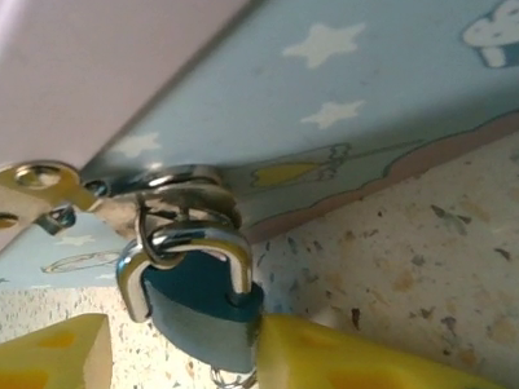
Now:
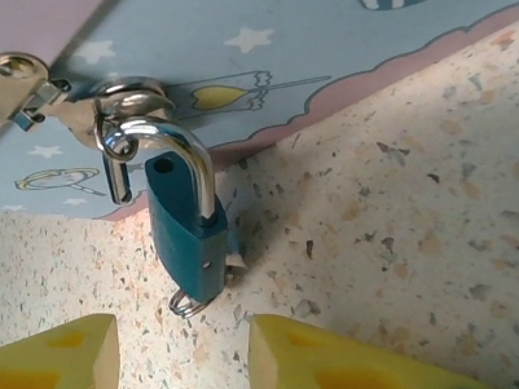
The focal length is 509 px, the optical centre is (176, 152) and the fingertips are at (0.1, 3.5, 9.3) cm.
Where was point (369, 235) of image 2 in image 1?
[426, 311]
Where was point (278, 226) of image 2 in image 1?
[318, 288]
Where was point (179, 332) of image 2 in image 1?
out of view
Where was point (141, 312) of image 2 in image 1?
[171, 362]
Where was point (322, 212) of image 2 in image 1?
[369, 278]
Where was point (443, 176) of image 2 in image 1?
[514, 253]
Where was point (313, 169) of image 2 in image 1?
[356, 229]
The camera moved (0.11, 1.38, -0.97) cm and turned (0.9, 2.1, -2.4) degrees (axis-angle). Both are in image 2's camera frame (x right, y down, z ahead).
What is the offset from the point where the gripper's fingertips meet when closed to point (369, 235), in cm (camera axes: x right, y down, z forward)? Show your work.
In image 1: (426, 311)
Lens distortion: small
With the camera's turn undone = (426, 311) rotated by (-0.9, -2.1, 2.4) degrees = (398, 327)
Disparity in y = 327 − 235 = 92 px
Pixels from centre = 327 − 152 = 175 px
Depth = (focal length × move down − pixels from centre × move ahead) ÷ disparity = (509 × 1.38 − 175 × (-0.97)) ÷ 92 = (702.42 − (-169.75)) ÷ 92 = 872.17 ÷ 92 = 9.5 cm
Right of the camera = (x − centre x) × depth ÷ focal length = (369 − 176) × 9.5 ÷ 509 = 3.6 cm
Down from the camera = (y − centre y) × depth ÷ focal length = (235 − 152) × 9.5 ÷ 509 = 1.5 cm
From the fingertips = (right, down, depth) − fingertips = (3.6, 1.5, 9.5) − (0.1, 3.5, 9.3) = (3.5, -2.0, 0.2) cm
Between the fingers? maybe
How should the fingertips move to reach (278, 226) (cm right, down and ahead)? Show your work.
In image 1: (318, 288)
Lens distortion: small
With the camera's turn undone = (318, 288) rotated by (-0.9, -2.1, 2.4) degrees = (293, 301)
Disparity in y = 301 − 226 = 75 px
Pixels from centre = 301 − 152 = 149 px
Depth = (focal length × move down − pixels from centre × move ahead) ÷ disparity = (509 × 1.38 − 149 × (-0.97)) ÷ 75 = (702.42 − (-144.53)) ÷ 75 = 846.95 ÷ 75 = 11.3 cm
Right of the camera = (x − centre x) × depth ÷ focal length = (278 − 176) × 11.3 ÷ 509 = 2.3 cm
Down from the camera = (y − centre y) × depth ÷ focal length = (226 − 152) × 11.3 ÷ 509 = 1.6 cm
From the fingertips = (right, down, depth) − fingertips = (2.3, 1.6, 11.3) − (0.1, 3.5, 9.3) = (2.2, -1.9, 2.0) cm
Between the fingers? no
